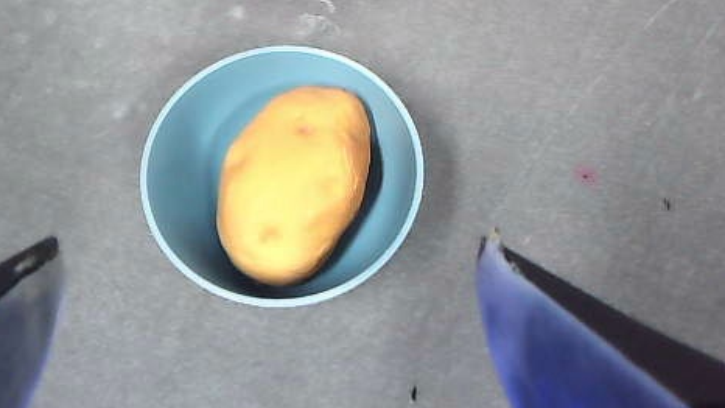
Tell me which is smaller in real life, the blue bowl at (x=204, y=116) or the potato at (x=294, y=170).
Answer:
potato
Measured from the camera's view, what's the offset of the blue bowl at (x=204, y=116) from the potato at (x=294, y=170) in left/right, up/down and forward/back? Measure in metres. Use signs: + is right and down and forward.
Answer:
[-0.042, -0.023, 0.041]
